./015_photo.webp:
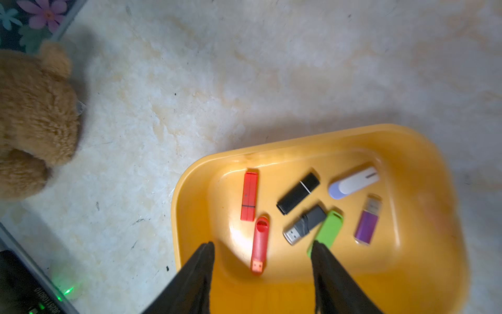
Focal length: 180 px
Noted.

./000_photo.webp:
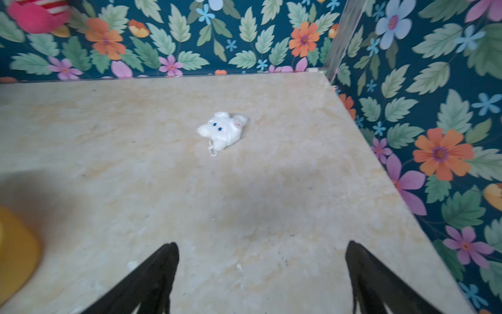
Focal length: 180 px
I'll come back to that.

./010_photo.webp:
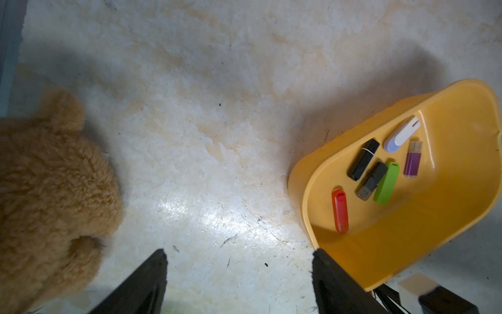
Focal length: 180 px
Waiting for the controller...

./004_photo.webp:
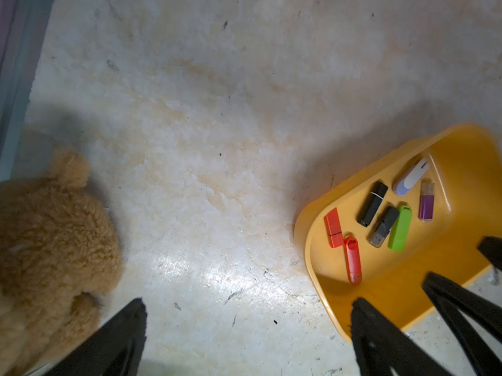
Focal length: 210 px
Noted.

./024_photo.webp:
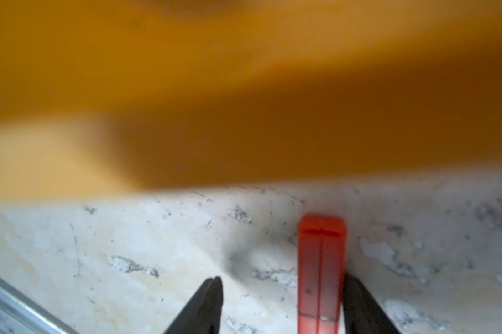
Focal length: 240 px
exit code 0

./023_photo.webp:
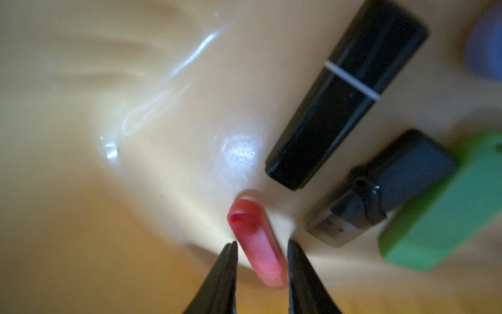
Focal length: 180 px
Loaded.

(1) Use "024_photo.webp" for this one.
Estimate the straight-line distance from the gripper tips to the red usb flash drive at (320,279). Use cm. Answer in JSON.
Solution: {"answer_cm": 2}
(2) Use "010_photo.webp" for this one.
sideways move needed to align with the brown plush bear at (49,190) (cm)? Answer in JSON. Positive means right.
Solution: {"right_cm": -15}
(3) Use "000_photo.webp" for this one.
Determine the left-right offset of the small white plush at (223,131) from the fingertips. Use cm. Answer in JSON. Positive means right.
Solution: {"right_cm": -7}
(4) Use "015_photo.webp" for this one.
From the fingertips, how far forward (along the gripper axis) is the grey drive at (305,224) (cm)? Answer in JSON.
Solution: {"answer_cm": 9}
